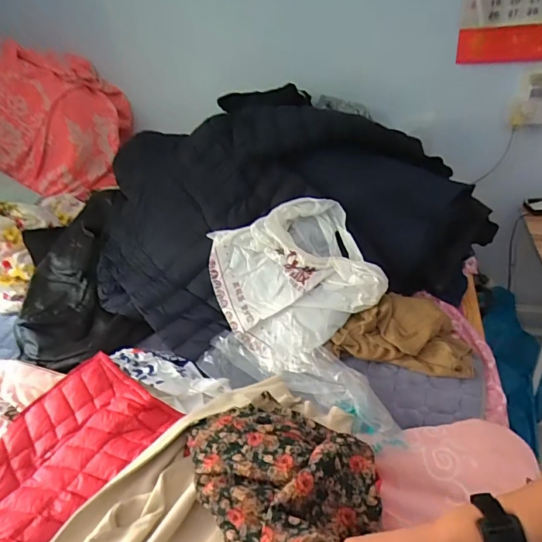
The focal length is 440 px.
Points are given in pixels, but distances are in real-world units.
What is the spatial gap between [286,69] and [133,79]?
589 millimetres

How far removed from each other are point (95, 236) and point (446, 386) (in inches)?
37.52

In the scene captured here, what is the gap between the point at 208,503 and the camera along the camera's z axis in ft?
2.038

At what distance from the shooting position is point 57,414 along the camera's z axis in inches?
32.36

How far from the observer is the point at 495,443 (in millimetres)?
768

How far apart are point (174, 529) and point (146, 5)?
1135 mm

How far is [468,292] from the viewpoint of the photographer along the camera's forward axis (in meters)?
1.149

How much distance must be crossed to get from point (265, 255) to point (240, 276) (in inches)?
2.95

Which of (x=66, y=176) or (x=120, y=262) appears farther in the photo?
(x=66, y=176)

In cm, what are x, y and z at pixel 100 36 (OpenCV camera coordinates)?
(-49.9, -68.4, 128.4)

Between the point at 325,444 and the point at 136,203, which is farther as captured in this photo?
the point at 136,203

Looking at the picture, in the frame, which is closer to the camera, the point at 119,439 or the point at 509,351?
the point at 119,439

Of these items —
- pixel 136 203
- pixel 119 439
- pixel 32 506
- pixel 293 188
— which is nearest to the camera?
pixel 32 506

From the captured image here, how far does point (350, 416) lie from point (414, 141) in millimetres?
845

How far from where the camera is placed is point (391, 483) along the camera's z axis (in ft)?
2.201

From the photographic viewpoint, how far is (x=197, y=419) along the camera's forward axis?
2.457ft

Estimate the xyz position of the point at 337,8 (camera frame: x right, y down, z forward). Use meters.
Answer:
(0.107, -0.418, 0.701)

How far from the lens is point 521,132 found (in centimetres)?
152.5

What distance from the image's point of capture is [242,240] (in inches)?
40.91

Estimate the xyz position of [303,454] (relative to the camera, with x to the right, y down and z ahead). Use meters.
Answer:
(0.046, 0.258, 0.618)

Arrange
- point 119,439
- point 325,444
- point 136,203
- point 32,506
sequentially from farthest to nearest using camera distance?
point 136,203 > point 119,439 > point 32,506 > point 325,444

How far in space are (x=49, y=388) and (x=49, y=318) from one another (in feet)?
0.636

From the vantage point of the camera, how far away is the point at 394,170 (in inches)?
43.81
